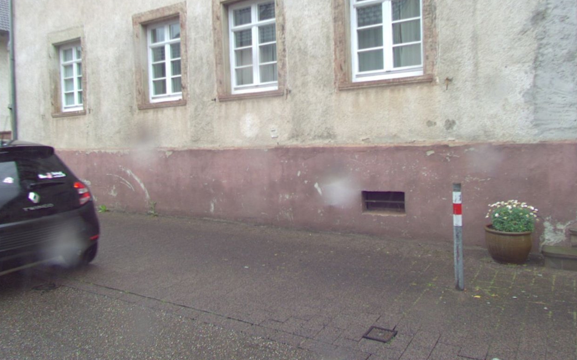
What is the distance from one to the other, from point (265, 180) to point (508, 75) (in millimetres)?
3485

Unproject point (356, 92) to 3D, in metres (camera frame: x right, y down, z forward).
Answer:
(0.91, -1.14, 6.27)

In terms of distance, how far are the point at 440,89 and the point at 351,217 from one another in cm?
196

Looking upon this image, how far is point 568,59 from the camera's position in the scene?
5.01 metres

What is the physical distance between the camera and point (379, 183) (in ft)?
20.0

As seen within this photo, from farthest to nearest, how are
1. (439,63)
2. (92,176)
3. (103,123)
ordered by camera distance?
(103,123) → (439,63) → (92,176)

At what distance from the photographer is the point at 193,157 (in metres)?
7.70

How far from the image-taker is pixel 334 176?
642cm

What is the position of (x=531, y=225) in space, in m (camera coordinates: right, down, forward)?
(2.47, 0.44, 4.97)

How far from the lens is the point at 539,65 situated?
202 inches

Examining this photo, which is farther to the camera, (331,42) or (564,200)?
(331,42)

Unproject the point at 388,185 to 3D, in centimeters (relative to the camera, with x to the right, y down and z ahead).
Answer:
(126, 7, 607)

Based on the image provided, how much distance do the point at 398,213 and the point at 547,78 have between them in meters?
2.25

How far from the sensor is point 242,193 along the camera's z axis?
23.9ft

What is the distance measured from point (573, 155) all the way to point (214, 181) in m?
4.88

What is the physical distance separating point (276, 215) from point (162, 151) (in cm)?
254

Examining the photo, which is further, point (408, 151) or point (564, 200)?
point (408, 151)

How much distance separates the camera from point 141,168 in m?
8.45

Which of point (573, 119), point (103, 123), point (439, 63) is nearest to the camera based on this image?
point (573, 119)

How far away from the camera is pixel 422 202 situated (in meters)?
5.87

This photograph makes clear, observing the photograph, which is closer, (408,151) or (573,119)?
(573,119)

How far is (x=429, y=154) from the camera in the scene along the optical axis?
18.8 feet

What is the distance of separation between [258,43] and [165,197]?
3.12 m
